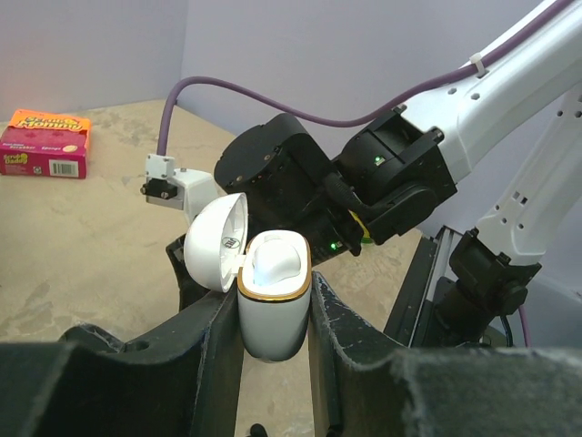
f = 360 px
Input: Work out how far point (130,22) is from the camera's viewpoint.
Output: 71.1 centimeters
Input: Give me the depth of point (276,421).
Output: 32.6 centimeters
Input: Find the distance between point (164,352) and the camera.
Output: 6.7 centimeters
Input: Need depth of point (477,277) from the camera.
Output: 41.5 centimeters
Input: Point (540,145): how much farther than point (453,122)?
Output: 10.8 centimeters
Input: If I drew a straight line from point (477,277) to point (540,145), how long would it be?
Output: 15.9 centimeters
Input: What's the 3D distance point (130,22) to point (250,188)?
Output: 69.1 centimeters
